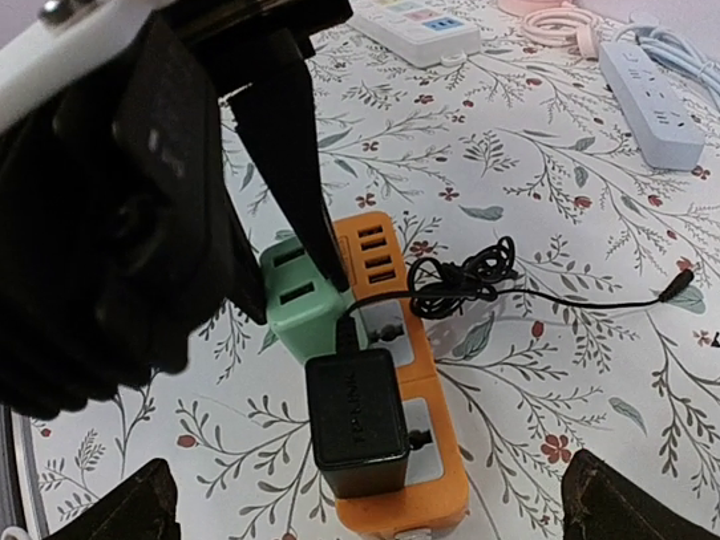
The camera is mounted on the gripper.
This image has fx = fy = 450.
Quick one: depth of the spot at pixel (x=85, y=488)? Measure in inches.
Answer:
The camera is 8in from the spot at pixel (x=85, y=488).
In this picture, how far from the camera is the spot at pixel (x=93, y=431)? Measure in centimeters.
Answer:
Looks like 22cm.
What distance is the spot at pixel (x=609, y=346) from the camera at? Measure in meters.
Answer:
Roughly 0.20m from the viewpoint.
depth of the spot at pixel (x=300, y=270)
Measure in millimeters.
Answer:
Estimated at 156mm.
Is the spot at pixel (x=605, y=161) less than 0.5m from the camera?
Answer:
yes
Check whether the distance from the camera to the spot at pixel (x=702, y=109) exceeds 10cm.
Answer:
yes
